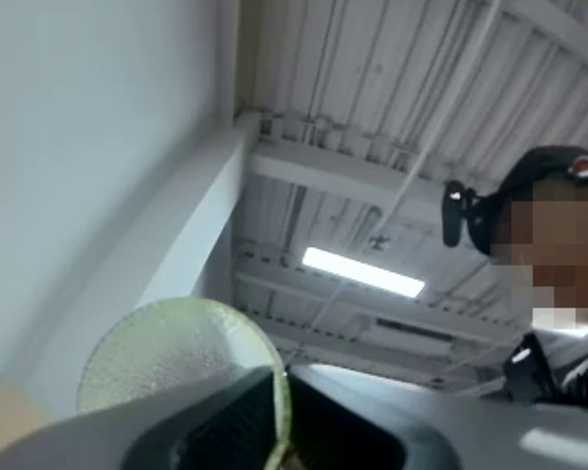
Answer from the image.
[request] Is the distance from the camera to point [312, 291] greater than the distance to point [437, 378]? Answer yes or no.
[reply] No
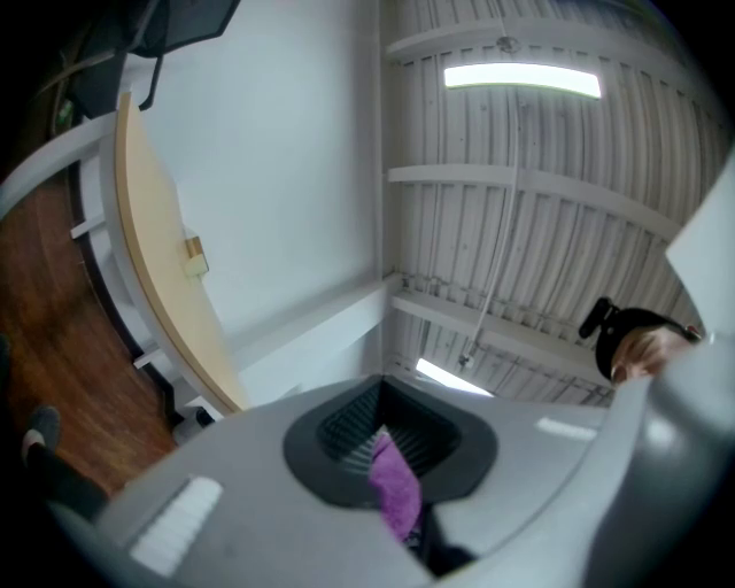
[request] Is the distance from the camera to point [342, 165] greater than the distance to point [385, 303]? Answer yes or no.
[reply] No
